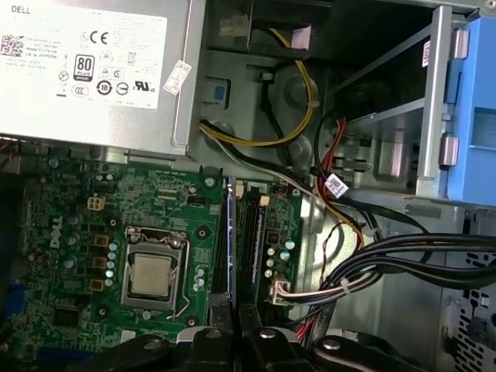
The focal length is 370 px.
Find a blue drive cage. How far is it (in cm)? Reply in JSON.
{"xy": [482, 114], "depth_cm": 16.0}
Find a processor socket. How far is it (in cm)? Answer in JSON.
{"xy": [153, 271], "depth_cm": 30.0}
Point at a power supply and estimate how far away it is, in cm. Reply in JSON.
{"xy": [55, 58], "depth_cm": 16.7}
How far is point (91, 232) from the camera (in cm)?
30.6
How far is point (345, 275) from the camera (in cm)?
24.9
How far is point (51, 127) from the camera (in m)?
0.167
